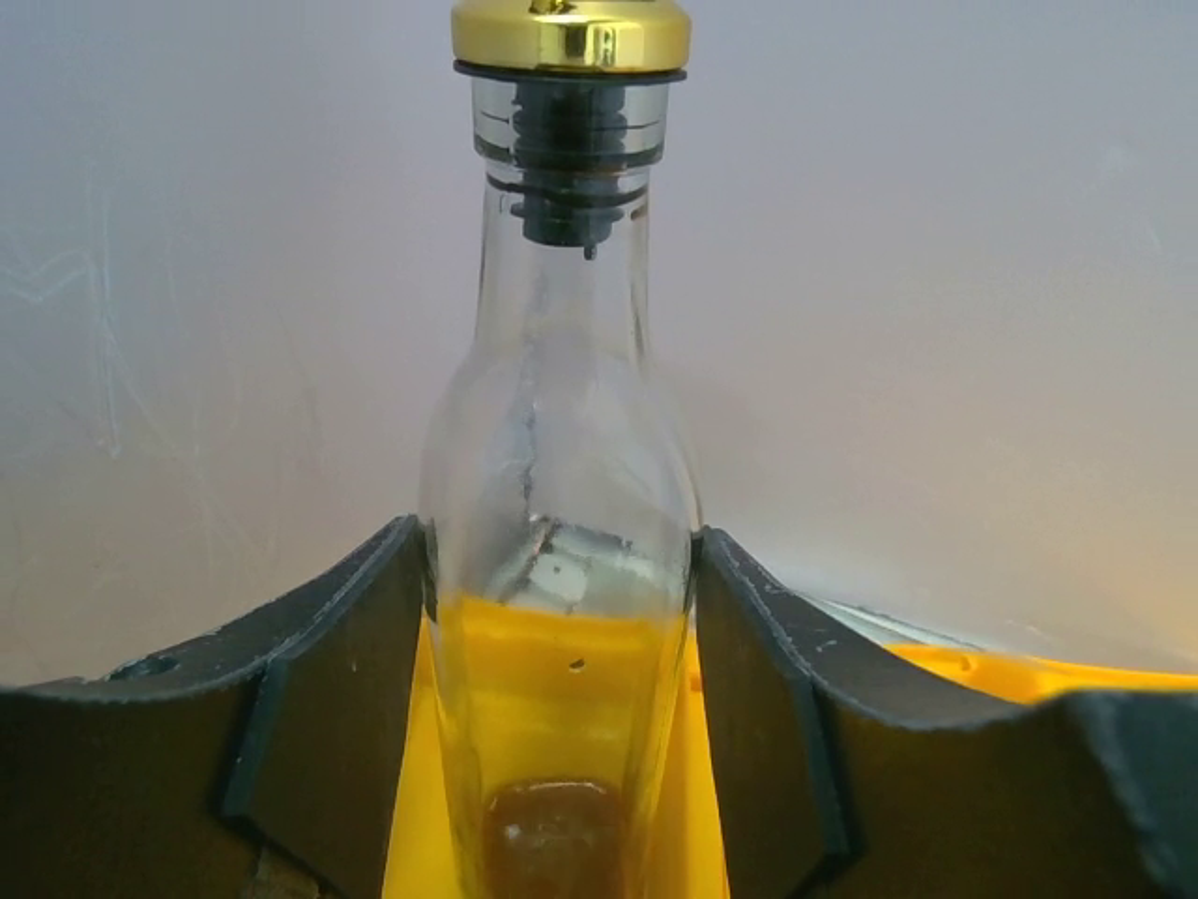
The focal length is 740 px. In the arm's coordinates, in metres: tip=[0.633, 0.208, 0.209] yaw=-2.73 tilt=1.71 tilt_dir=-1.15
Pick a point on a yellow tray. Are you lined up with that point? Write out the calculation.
Yellow tray: pixel (687, 847)
Spot straight below the gripper: (567, 541)
Error right in the picture: about 0.039 m
Error up in the picture: about -0.023 m
Picture right, in the arm's axes = (cos(yaw), sin(yaw)) = (cos(-2.73), sin(-2.73)) = (-0.916, -0.400)
Picture up, in the arm's axes = (-sin(yaw), cos(yaw)) = (0.400, -0.916)
Move = error right * picture right + error up * picture up = 0.039 * (-0.916, -0.400) + (-0.023) * (0.400, -0.916) = (-0.045, 0.005) m
Goal = tip + move = (0.633, 0.208) + (-0.045, 0.005) = (0.588, 0.213) m
Length of the move = sqrt((-0.045)^2 + 0.005^2) = 0.045 m
Lined up (within 0.02 m)? 0.045 >= 0.02, so no
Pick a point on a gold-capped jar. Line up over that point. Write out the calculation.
Gold-capped jar: pixel (558, 36)
Spot straight below the gripper: (567, 541)
Error right in the picture: about -0.006 m
Error up in the picture: about 0.014 m
Picture right, in the arm's axes = (cos(yaw), sin(yaw)) = (cos(-2.73), sin(-2.73)) = (-0.916, -0.400)
Picture up, in the arm's axes = (-sin(yaw), cos(yaw)) = (0.400, -0.916)
Move = error right * picture right + error up * picture up = -0.006 * (-0.916, -0.400) + 0.014 * (0.400, -0.916) = (0.011, -0.010) m
Goal = tip + move = (0.633, 0.208) + (0.011, -0.010) = (0.644, 0.198) m
Length of the move = sqrt(0.011^2 + (-0.010)^2) = 0.015 m
Lined up to begin with (within 0.02 m)? 0.015 < 0.02, so yes
